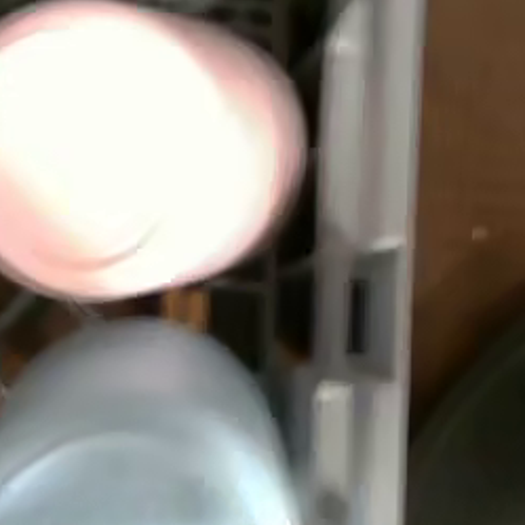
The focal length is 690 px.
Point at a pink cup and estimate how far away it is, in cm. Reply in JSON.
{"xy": [121, 146], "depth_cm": 12.9}
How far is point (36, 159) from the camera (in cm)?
13.0
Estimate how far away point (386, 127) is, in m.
0.154
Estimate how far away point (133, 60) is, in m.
0.125
